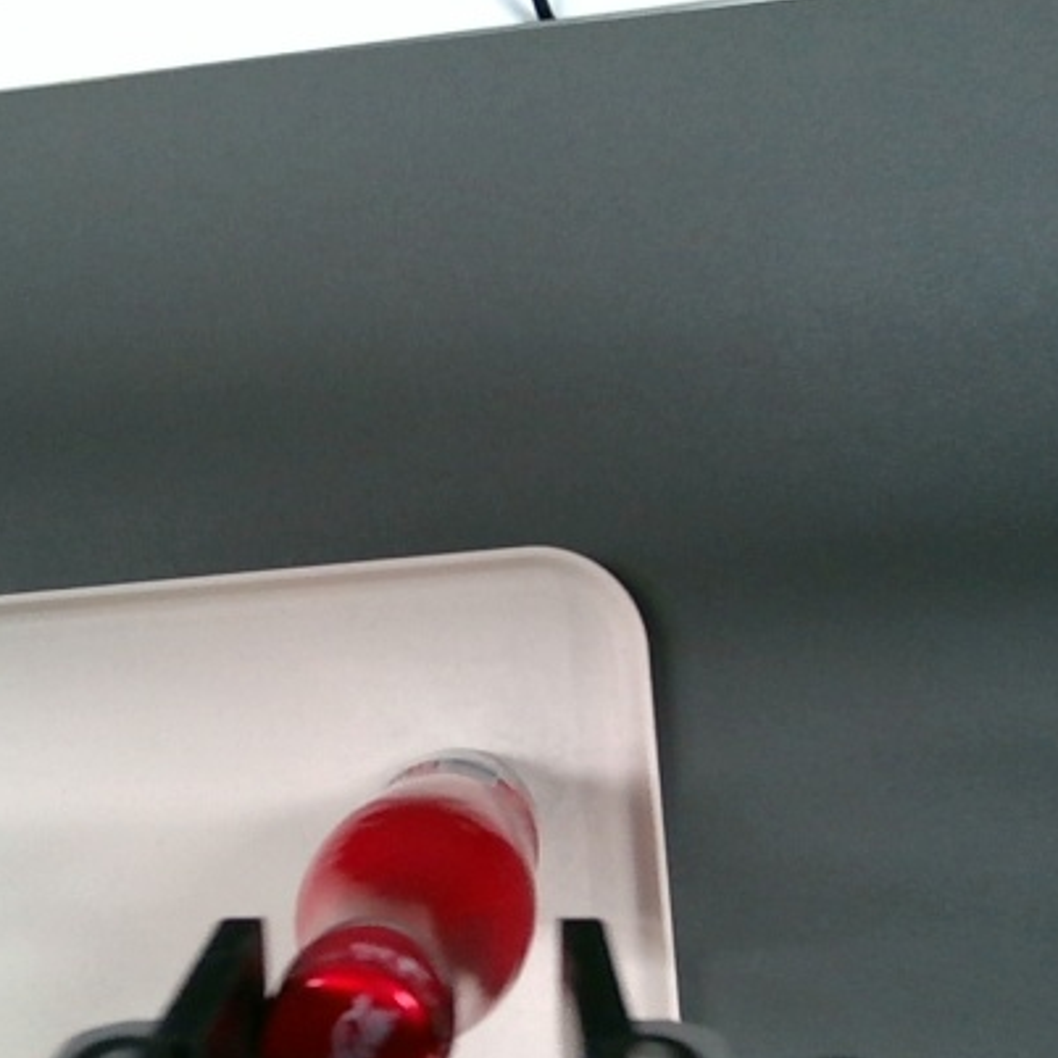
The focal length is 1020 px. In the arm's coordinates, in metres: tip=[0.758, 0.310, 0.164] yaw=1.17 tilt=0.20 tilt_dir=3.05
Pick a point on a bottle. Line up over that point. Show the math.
Bottle: pixel (417, 898)
Spot straight below the gripper: (399, 970)
Offset right in the picture ≈ 0.000 m
Offset up in the picture ≈ 0.004 m
Picture right, in the arm's axes = (cos(yaw), sin(yaw)) = (cos(1.17), sin(1.17)) = (0.390, 0.921)
Picture up, in the arm's axes = (-sin(yaw), cos(yaw)) = (-0.921, 0.390)
Move = offset right × picture right + offset up × picture up = 0.000 × (0.390, 0.921) + 0.004 × (-0.921, 0.390) = (-0.004, 0.002) m
Target = tip + move = (0.758, 0.310) + (-0.004, 0.002) = (0.754, 0.312) m
Distance to move = √((-0.004)² + 0.002²) = 0.004 m
Lined up already (within 0.02 m)? 0.004 < 0.02, so yes
